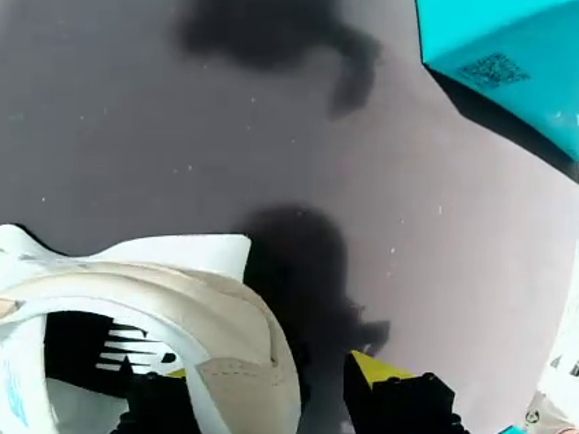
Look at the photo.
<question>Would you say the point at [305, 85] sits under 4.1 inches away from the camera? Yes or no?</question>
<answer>no</answer>
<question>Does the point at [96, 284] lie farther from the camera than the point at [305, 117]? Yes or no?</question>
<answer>no</answer>
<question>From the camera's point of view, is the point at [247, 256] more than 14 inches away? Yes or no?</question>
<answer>no</answer>
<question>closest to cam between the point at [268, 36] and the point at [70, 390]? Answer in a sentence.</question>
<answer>It looks like the point at [70, 390] is nearer.</answer>
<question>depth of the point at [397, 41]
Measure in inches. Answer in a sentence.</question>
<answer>I'd say 6.9 inches.</answer>
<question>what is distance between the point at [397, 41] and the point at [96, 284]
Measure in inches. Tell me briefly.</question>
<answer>Around 8.9 inches.</answer>
